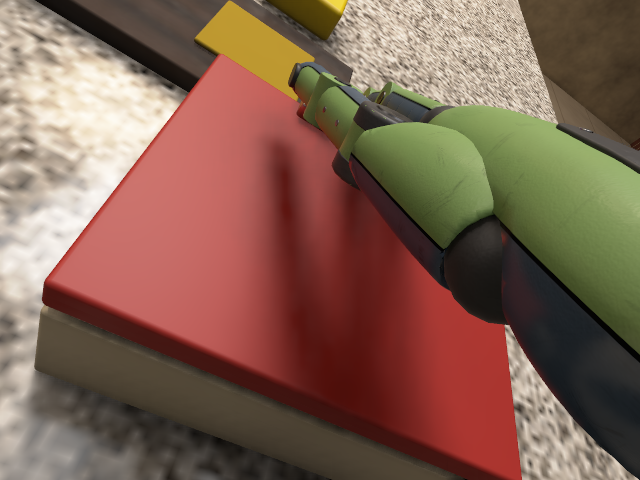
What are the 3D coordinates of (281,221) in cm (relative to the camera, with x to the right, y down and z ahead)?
(-1.5, -0.7, 16.8)

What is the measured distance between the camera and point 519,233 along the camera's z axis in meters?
0.070

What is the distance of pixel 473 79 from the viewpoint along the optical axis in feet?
2.003

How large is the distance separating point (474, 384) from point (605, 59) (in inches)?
221.49

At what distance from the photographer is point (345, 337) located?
0.155 m

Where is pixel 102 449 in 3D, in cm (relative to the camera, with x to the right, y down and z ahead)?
(-8.5, 8.2, 16.8)

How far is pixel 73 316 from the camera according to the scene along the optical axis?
0.409ft

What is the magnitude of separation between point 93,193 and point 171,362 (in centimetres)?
12.5

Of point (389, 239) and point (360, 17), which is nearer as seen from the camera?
point (389, 239)

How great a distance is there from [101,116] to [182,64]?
2.68 inches

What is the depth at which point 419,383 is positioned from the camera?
0.162 meters

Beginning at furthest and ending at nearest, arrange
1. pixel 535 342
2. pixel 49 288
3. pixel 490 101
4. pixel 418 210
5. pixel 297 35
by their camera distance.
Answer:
pixel 490 101
pixel 297 35
pixel 49 288
pixel 418 210
pixel 535 342

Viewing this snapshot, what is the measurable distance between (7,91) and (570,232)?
0.889ft

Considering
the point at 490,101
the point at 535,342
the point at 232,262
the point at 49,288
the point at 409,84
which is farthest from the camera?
the point at 490,101

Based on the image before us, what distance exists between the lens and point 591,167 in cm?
6.9

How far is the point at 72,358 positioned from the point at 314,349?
8.6cm

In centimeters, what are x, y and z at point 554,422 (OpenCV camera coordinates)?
(17.3, 13.5, 31.5)

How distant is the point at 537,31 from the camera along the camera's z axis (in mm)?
4456

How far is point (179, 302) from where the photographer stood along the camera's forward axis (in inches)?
5.10

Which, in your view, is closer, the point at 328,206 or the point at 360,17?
the point at 328,206

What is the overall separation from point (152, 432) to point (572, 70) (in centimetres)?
565.4

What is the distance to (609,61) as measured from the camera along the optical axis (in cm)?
453.7

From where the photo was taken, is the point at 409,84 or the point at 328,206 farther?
the point at 409,84
